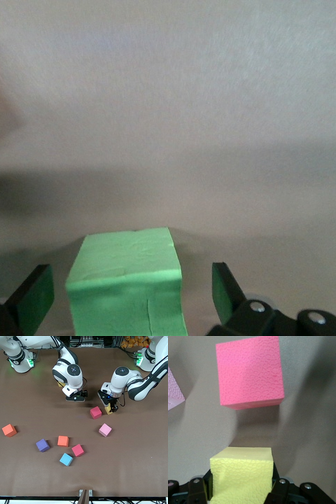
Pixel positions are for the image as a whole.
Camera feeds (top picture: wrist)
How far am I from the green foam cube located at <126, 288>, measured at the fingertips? 0.034 m
